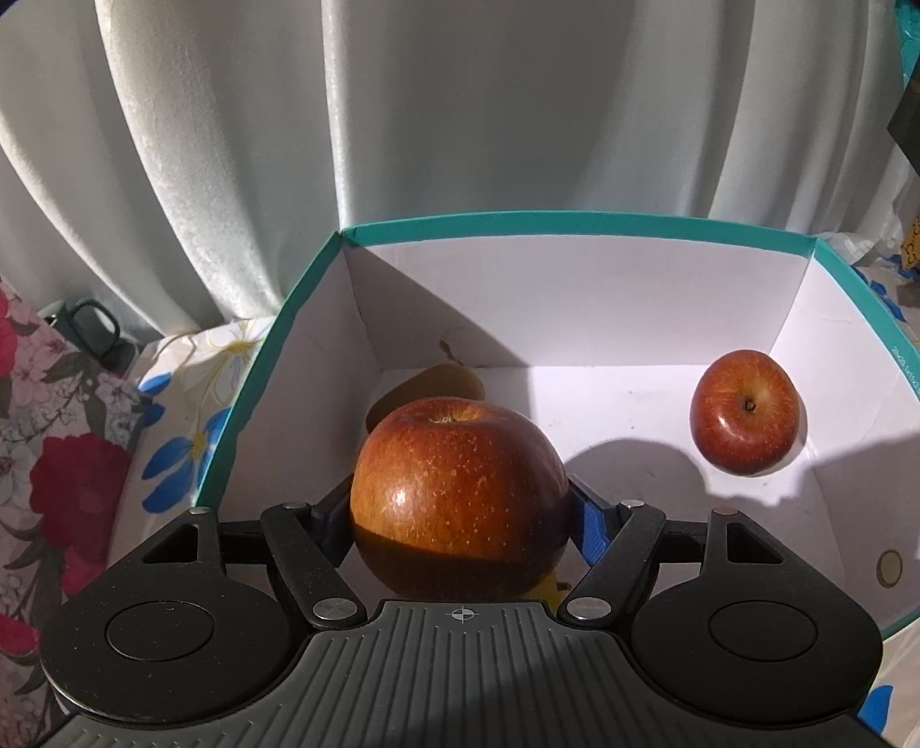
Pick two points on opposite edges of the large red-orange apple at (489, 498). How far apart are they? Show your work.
Actual size ≈ 6.1 cm
Edges: (350, 498), (573, 498)
Size in the image = 573 − 350 = 223 px
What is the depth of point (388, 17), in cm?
18.5
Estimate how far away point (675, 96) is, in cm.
26.0
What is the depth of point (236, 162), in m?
0.235
